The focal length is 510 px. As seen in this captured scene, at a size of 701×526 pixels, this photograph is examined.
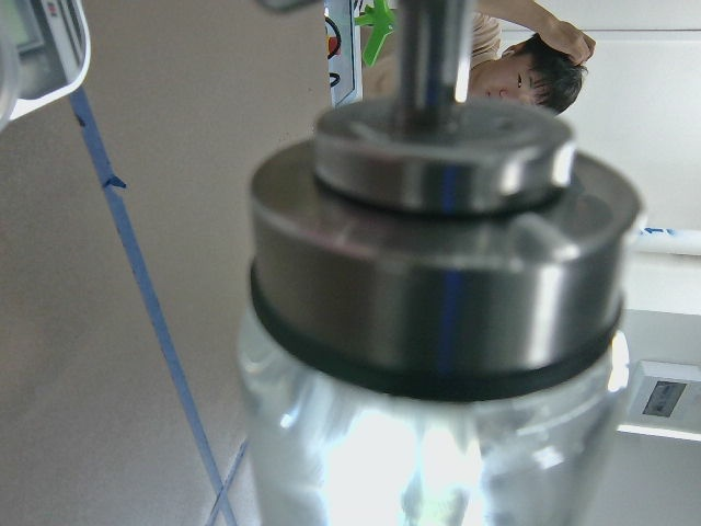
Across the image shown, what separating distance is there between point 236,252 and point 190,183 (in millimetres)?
84

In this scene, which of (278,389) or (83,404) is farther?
(278,389)

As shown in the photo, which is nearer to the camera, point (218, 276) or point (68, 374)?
point (68, 374)

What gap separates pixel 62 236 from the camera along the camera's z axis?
0.682 ft

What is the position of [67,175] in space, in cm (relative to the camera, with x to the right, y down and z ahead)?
(-11.7, -3.5, 20.7)

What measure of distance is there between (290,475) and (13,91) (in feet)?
0.67

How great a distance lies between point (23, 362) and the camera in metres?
0.19

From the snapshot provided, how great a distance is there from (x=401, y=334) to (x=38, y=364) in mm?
163

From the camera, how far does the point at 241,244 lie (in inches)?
15.14

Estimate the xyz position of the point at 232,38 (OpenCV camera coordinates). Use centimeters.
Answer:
(-8.1, -15.1, 34.3)

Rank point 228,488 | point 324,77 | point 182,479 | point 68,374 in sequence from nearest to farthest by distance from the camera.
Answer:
point 68,374 < point 182,479 < point 228,488 < point 324,77

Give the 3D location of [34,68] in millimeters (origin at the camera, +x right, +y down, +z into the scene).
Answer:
(-103, -62, 163)

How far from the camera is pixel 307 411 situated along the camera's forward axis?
263mm

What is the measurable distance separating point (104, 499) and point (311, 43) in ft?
1.44

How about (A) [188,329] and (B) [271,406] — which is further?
(A) [188,329]

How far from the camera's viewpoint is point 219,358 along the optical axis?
362mm

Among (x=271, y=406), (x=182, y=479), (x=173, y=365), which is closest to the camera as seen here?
(x=271, y=406)

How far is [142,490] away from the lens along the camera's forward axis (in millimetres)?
280

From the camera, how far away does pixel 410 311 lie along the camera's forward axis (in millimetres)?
263

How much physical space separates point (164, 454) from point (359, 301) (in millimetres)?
151

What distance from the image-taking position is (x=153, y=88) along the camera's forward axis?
0.26 meters

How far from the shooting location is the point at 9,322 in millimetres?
185

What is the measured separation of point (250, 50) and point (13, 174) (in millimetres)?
231
